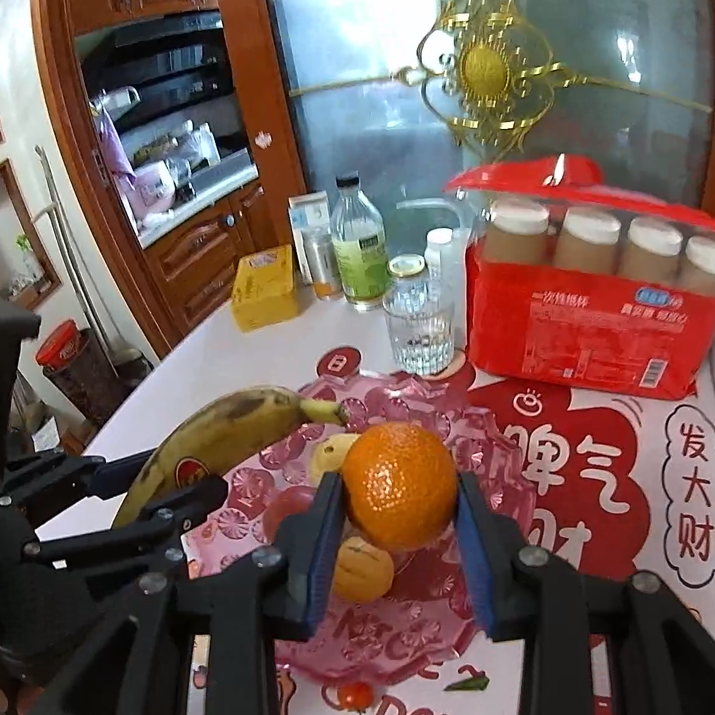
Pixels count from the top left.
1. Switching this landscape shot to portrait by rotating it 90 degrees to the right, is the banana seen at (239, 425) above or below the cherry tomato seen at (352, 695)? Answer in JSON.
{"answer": "above"}
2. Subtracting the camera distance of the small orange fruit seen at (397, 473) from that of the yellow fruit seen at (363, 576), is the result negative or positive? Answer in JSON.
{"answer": "positive"}
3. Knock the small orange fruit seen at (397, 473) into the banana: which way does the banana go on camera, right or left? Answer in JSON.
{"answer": "left"}
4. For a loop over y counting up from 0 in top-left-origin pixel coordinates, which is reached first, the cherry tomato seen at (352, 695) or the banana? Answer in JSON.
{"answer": "the banana"}
